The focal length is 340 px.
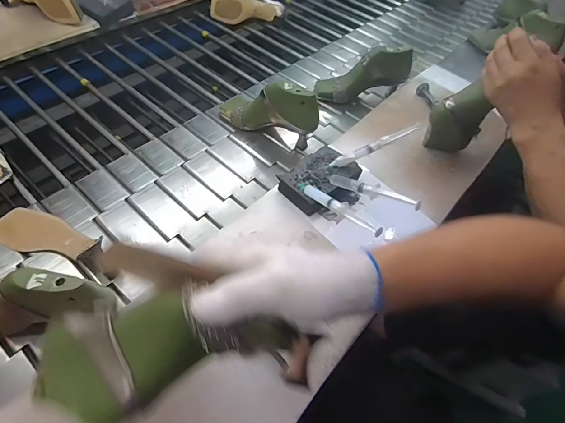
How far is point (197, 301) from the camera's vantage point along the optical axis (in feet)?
0.786

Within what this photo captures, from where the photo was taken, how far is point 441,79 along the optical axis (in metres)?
0.909

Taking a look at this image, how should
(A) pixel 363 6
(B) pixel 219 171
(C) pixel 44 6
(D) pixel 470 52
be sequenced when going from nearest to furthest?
1. (B) pixel 219 171
2. (C) pixel 44 6
3. (D) pixel 470 52
4. (A) pixel 363 6

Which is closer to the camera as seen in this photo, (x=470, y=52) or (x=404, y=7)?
(x=470, y=52)

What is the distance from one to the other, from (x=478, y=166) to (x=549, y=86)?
0.192 metres

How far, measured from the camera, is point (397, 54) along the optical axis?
2.619ft

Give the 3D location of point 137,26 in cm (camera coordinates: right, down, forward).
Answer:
(-41.8, -53.2, 97.9)

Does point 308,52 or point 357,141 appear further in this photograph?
point 308,52

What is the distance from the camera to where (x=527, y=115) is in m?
0.523

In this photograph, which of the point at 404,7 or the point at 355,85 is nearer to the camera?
the point at 355,85

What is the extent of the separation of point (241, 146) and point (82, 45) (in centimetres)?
56.5

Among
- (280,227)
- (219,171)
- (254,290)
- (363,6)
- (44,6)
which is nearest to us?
(254,290)

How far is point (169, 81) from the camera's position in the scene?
0.890 meters

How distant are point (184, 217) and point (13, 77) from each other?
61.3 cm

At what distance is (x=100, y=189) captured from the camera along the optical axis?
2.040ft

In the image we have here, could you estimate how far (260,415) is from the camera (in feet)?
1.293

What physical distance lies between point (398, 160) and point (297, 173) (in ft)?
0.757

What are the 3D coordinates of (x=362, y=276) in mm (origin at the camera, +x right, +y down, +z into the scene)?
(64, 53, 276)

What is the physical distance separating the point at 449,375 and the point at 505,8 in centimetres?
115.0

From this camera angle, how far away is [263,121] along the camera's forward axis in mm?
713

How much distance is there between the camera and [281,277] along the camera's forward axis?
0.812 ft

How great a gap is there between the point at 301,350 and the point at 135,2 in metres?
1.066

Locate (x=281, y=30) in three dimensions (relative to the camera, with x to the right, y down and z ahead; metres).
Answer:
(-0.005, -0.561, 1.075)
